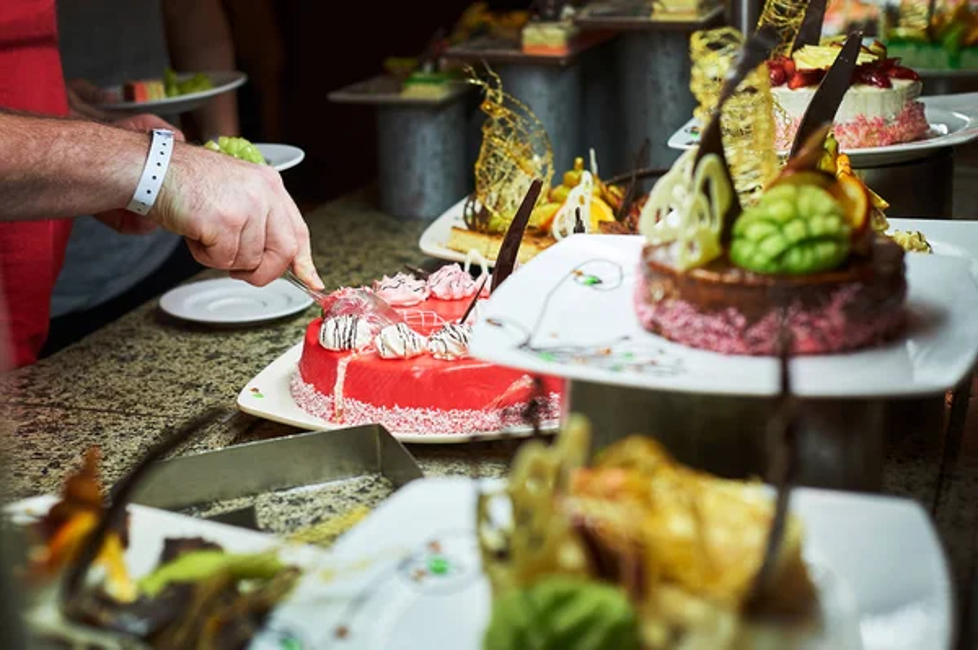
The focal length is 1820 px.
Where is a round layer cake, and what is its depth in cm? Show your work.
Pixel: (757, 303)
Endpoints: (636, 307), (903, 303)
Apparent size = √((903 - 636)² + (307 - 303)²) = 267 px
Actual size ≈ 17.5 cm
Depth = focal length · actual size / apparent size = 1820 · 17.5 / 267 = 119.3 cm
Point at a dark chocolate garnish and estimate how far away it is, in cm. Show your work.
Pixel: (713, 129)
Endpoints: (721, 238), (758, 30)
Apparent size = √((758 - 721)² + (238 - 30)²) = 211 px
Actual size ≈ 13.4 cm
Depth = focal length · actual size / apparent size = 1820 · 13.4 / 211 = 115.6 cm
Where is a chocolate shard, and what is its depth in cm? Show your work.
Pixel: (783, 461)
Endpoints: (757, 608), (789, 298)
Apparent size = √((789 - 757)² + (608 - 298)²) = 312 px
Actual size ≈ 17.3 cm
Depth = focal length · actual size / apparent size = 1820 · 17.3 / 312 = 100.9 cm
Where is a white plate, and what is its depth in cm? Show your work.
Pixel: (287, 412)
Endpoints: (242, 390), (532, 432)
Apparent size = √((532 - 242)² + (432 - 390)²) = 293 px
Actual size ≈ 26.5 cm
Depth = focal length · actual size / apparent size = 1820 · 26.5 / 293 = 164.6 cm
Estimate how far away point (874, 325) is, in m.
1.19
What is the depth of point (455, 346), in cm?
158.7
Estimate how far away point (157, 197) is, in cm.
165.4
